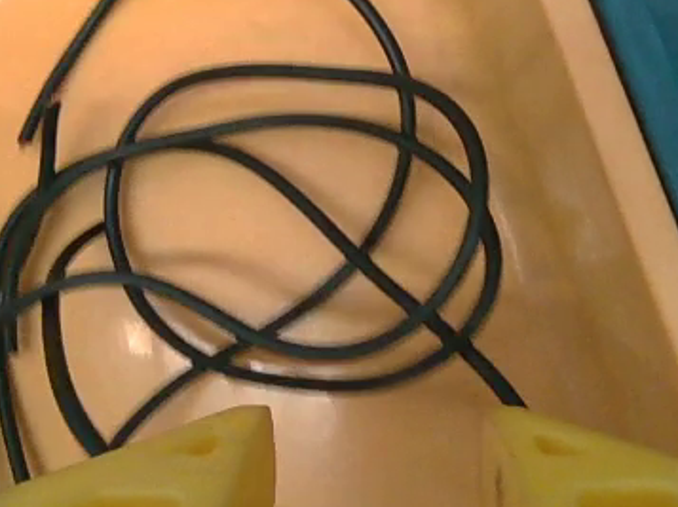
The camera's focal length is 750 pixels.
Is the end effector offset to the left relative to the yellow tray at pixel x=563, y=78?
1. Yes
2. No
1. Yes
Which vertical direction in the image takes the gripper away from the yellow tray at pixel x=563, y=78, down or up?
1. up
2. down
2. down
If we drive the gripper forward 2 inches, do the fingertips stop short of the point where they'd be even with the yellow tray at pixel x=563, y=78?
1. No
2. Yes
1. No
